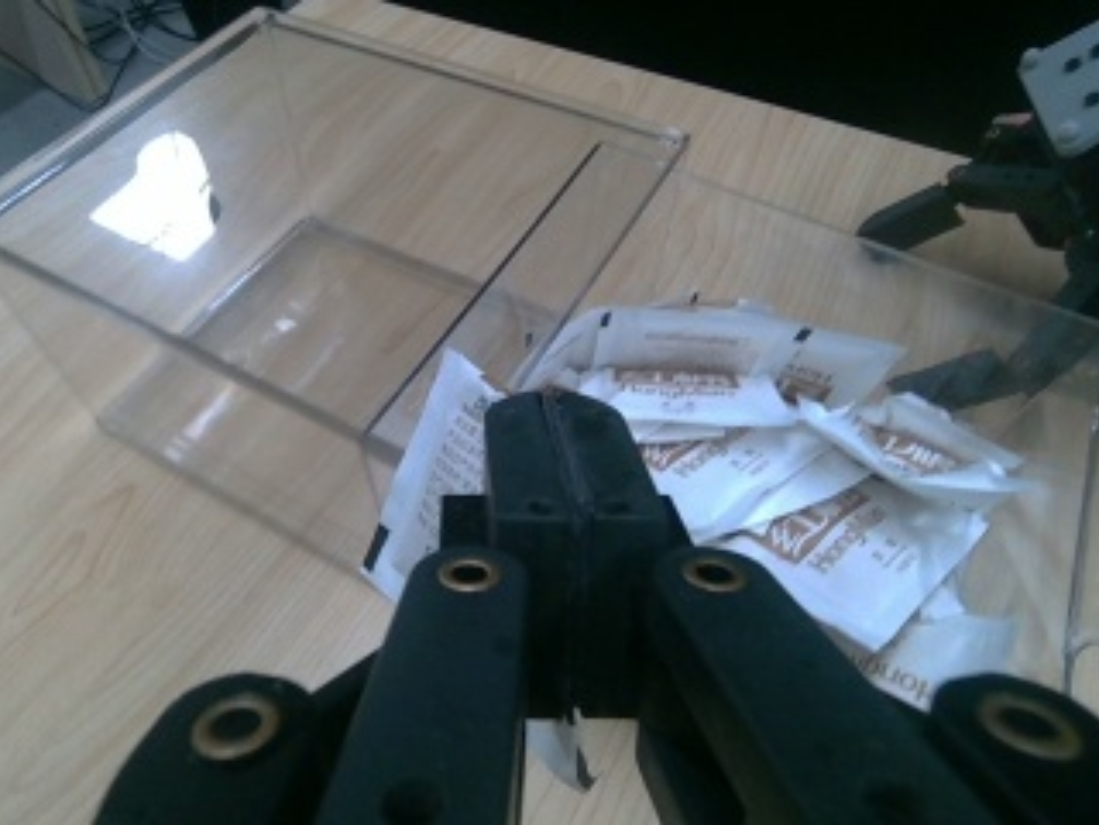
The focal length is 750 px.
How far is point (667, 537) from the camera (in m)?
0.08
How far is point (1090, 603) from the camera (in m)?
0.18
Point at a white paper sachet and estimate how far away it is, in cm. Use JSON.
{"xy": [898, 434], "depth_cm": 23.5}
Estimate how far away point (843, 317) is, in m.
0.26
